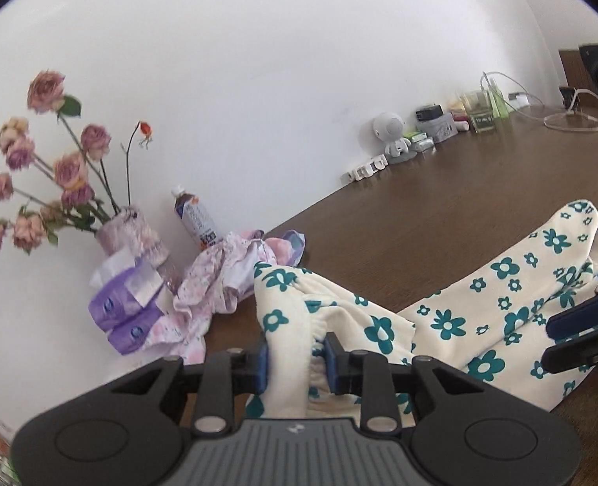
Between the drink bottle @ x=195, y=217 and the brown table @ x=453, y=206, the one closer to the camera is the brown table.
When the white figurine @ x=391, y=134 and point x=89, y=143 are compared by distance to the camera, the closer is point x=89, y=143.
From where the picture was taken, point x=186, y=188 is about 650 mm away.
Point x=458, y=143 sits 637 mm from the camera.
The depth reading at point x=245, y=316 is 423 mm.
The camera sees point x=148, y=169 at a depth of 612 mm.
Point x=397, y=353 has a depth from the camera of 174 mm.
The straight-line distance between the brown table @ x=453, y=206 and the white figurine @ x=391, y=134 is 367 mm.
